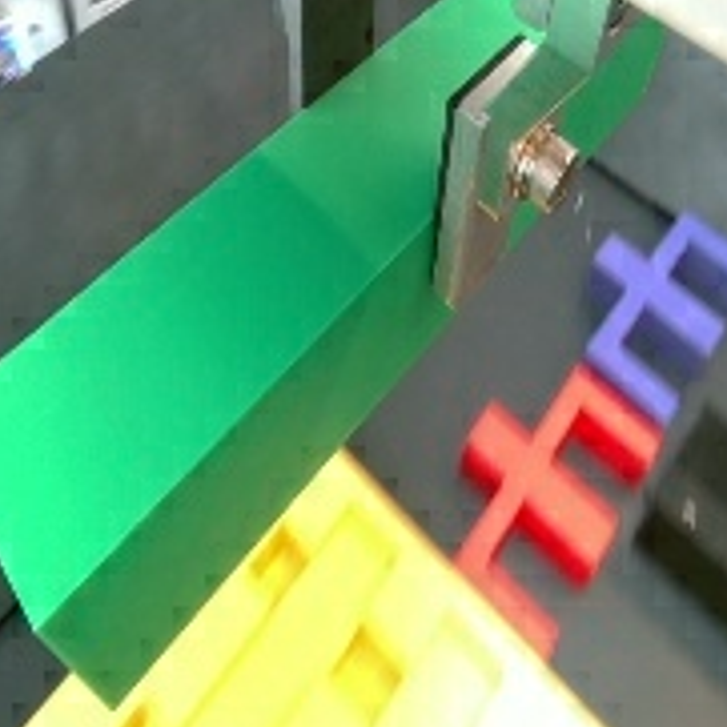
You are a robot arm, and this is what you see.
i need the depth for point (463, 403)
I need it in cm.
Answer:
47.7 centimeters
Between point (62, 467) and point (399, 391), how far is it in cm?
Answer:
37.7 centimeters
Where along the depth axis is point (399, 391), counting from the camera in cm?
Answer:
48.0 centimeters
How much more remote from the camera is point (375, 138) than point (62, 467) in cm?
Answer:
4.1 centimeters
Point (142, 182) is how far from the camera in cm?
Answer:
43.0 centimeters
Please give distance of point (134, 226) from point (700, 548). I need it in cm.
Answer:
39.6 centimeters
At what distance from the camera does point (700, 548) appear in cm?
Answer:
38.5 centimeters
